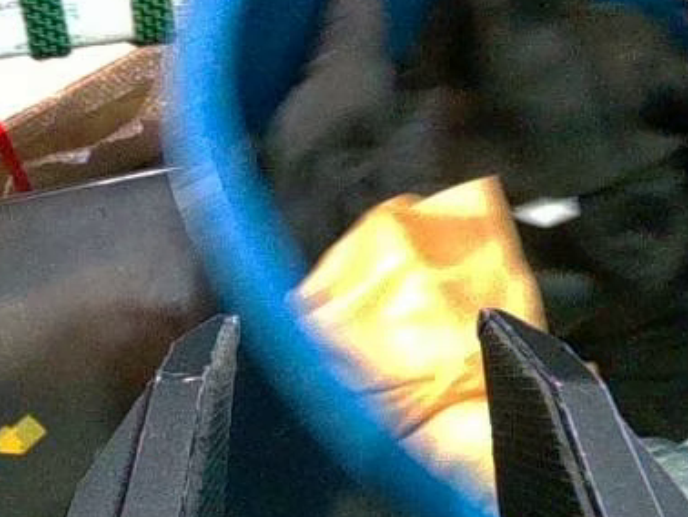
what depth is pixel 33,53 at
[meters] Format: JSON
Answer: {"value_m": 0.263}
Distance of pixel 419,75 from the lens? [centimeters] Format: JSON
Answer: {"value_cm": 30.8}
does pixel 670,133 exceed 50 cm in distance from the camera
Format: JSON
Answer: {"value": false}
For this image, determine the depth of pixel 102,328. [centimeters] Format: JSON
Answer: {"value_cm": 47.9}
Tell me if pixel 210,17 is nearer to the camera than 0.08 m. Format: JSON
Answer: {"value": false}
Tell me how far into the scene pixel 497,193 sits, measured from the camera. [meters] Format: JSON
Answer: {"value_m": 0.266}
